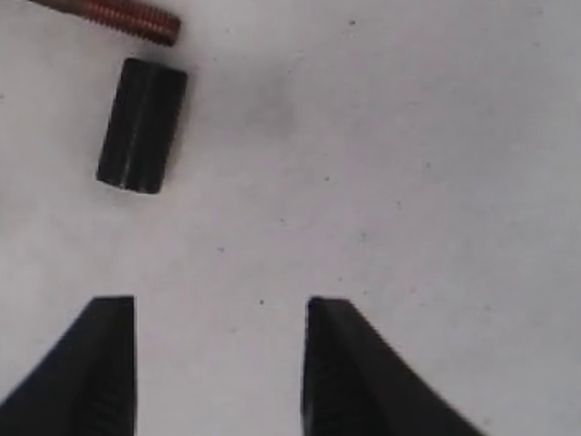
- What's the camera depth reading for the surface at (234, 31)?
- 27.5cm
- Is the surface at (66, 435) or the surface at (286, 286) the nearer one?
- the surface at (66, 435)
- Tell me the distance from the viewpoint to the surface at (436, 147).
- 27.9cm
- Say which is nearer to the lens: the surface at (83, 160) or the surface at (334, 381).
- the surface at (334, 381)
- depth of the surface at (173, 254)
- 26.6cm
